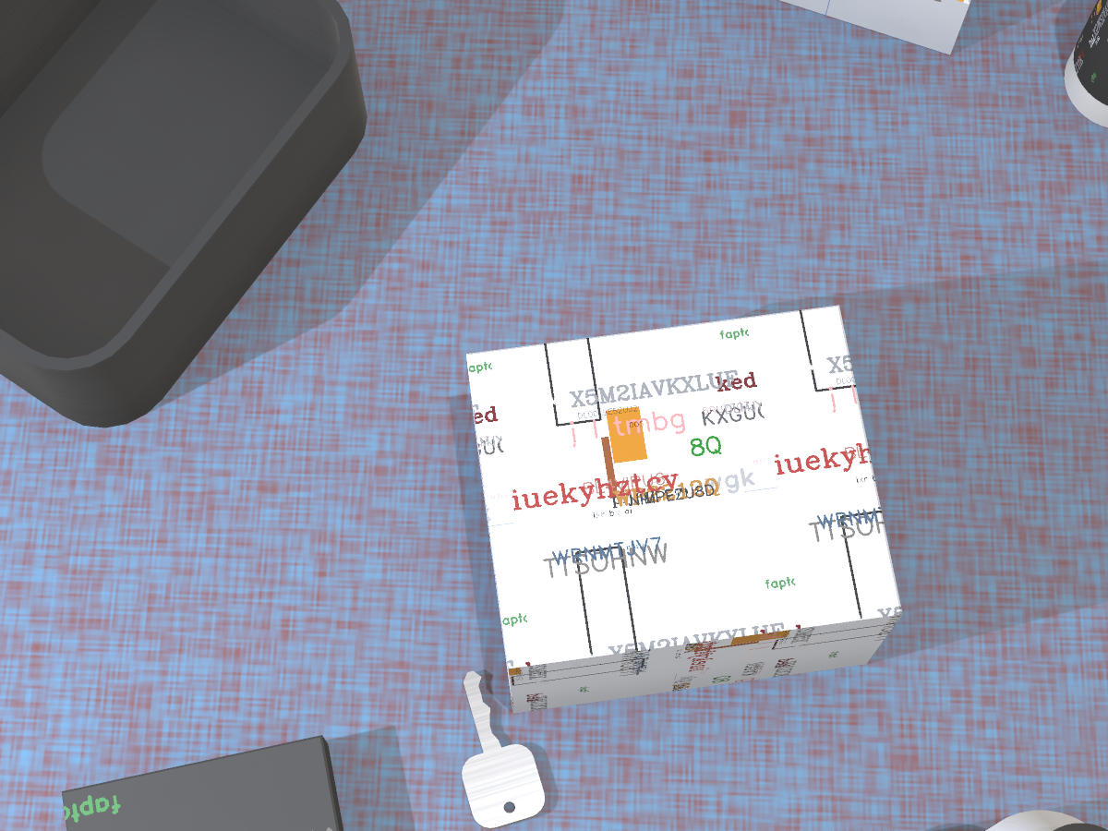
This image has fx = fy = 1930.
Next: pixel [95, 188] or the box seen at [680, 508], which is closer to the camera?
Answer: the box seen at [680, 508]
Next: pixel [215, 779] or pixel [276, 87], which is closer to the camera?
Answer: pixel [215, 779]
how far apart the box seen at [680, 508] and the key seen at [499, 772]
Answer in m.
Answer: 0.122 m
Give an estimate of the distance between pixel [506, 255] and pixel [86, 211]. Answer in m.
Answer: 0.165 m
Let me know whether the key seen at [499, 772] is farther from the camera than 0.35 m. Return a boolean.
Answer: true
Give an estimate of the distance between pixel [215, 779] and pixel [784, 77]. Answer in m.
Answer: 0.352 m
